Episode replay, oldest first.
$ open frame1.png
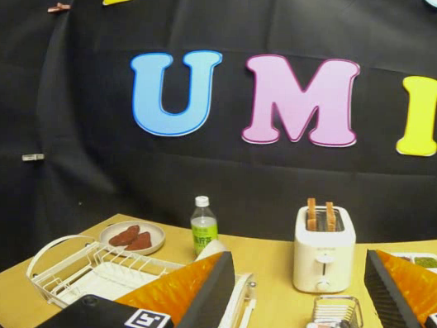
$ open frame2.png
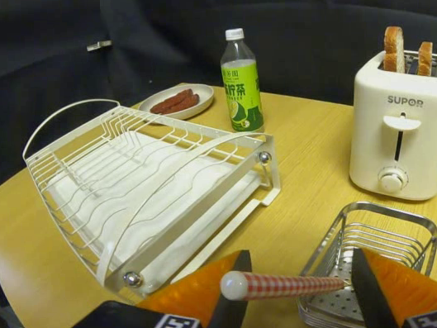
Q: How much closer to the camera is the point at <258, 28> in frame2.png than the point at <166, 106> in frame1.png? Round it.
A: 26cm
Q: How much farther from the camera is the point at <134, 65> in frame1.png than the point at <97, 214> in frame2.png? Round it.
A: 51cm
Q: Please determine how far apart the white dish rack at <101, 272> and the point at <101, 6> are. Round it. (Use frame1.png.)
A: 110cm
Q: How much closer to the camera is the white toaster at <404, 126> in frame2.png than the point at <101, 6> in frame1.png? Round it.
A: 70cm
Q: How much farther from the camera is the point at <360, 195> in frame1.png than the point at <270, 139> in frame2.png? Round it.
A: 47cm
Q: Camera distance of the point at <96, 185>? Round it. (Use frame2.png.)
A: 43cm
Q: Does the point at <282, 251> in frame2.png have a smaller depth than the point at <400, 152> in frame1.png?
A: yes
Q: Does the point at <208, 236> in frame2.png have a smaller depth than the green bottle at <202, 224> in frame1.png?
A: yes
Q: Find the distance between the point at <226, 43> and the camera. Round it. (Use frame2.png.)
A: 71cm
